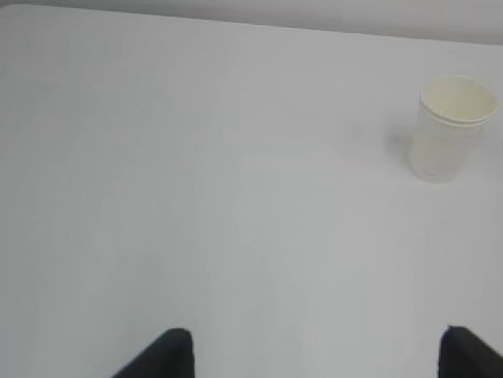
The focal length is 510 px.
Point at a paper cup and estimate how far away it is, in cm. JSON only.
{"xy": [457, 106], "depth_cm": 51.1}
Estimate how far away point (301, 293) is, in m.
0.42
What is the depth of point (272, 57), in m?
0.64
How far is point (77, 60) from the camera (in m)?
0.60
